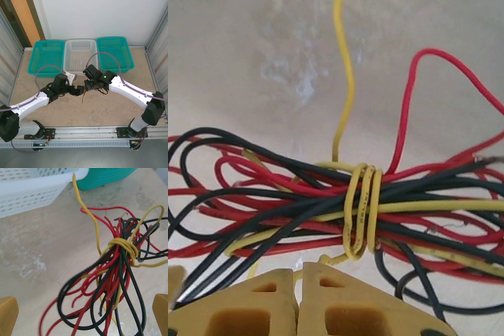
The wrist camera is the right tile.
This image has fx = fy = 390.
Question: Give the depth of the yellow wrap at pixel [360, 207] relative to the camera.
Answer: roughly 14.0 cm

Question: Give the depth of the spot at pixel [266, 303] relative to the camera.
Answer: roughly 7.4 cm

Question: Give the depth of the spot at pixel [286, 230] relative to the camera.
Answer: roughly 14.2 cm

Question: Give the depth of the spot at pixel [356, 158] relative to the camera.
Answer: roughly 27.0 cm

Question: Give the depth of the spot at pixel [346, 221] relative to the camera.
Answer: roughly 14.1 cm

